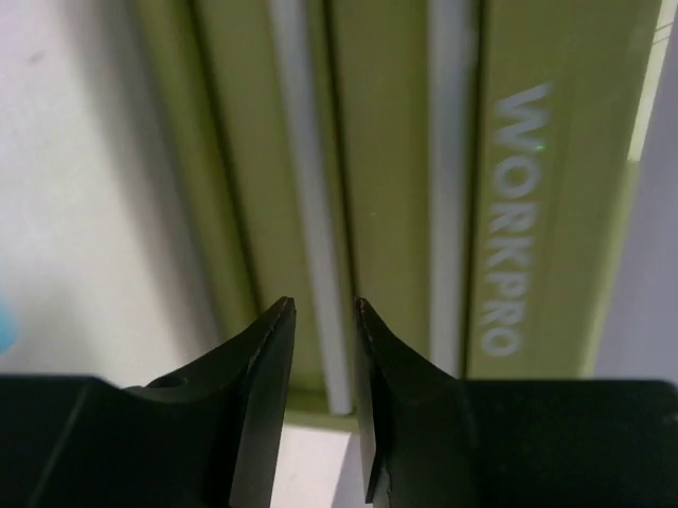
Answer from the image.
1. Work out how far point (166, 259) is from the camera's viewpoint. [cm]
20.1
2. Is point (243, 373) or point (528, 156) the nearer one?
point (243, 373)
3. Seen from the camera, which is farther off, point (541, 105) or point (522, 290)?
point (522, 290)
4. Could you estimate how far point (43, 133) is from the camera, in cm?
13.8
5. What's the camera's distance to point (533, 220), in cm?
17.6
